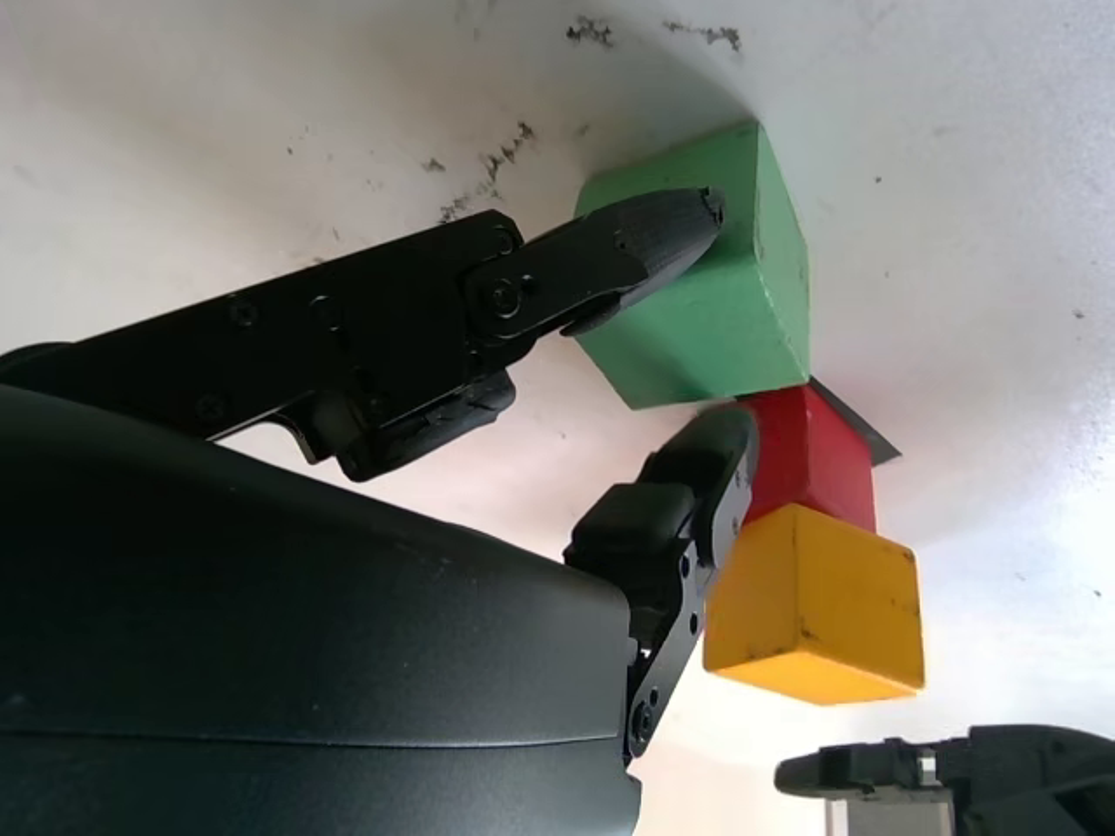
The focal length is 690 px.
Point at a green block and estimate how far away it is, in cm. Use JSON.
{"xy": [722, 331], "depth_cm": 15.4}
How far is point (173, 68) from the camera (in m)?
0.18
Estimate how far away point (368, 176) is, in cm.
19.8
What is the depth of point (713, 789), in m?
1.07
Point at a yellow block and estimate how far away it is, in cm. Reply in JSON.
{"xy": [814, 610], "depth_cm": 19.7}
